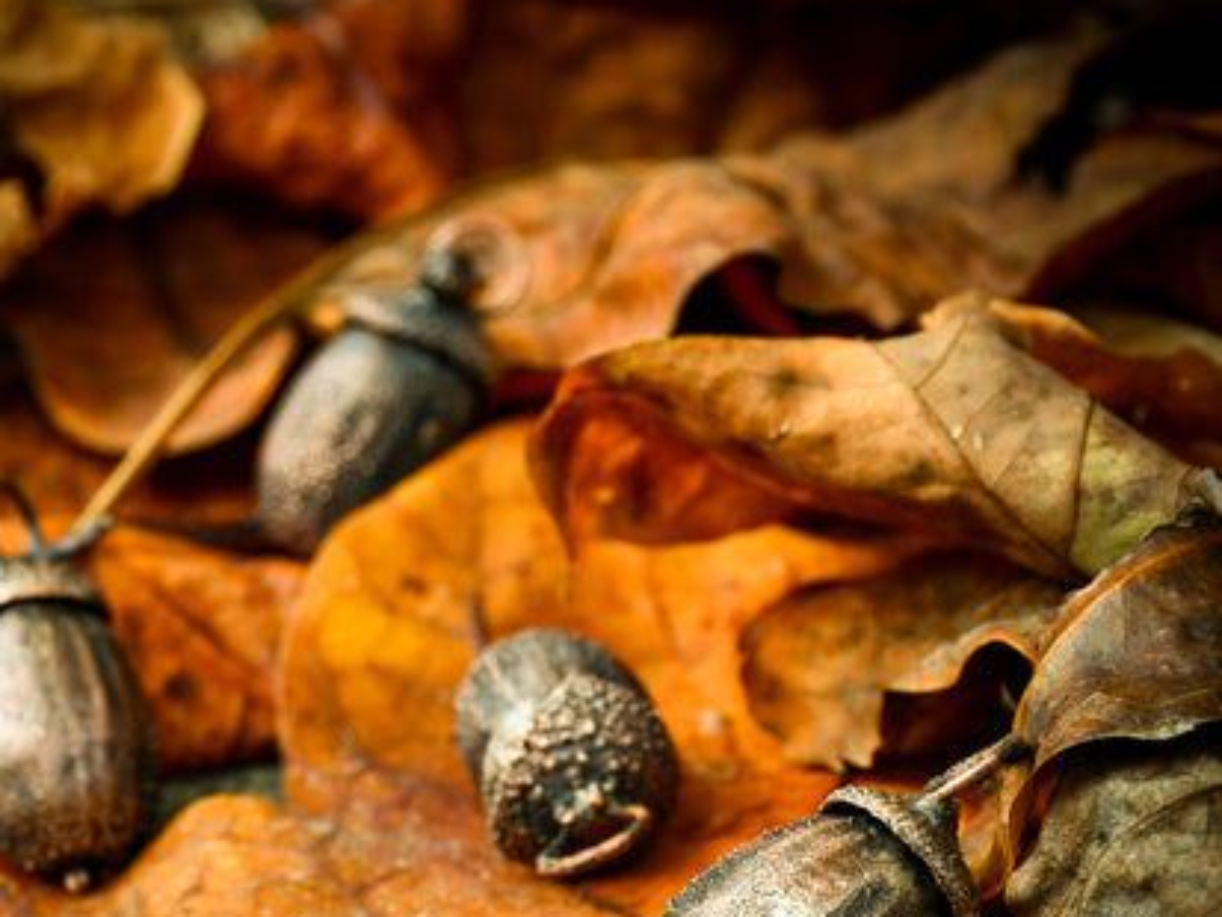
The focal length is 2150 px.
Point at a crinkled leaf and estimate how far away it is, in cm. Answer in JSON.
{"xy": [602, 205], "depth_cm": 18.4}
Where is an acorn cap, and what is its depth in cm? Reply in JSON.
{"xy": [19, 590], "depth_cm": 15.9}
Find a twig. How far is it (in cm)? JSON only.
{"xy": [90, 516], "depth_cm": 17.4}
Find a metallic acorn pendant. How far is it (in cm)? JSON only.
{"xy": [42, 711], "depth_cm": 15.5}
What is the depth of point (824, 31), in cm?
20.7
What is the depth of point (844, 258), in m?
0.165
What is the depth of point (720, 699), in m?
0.154
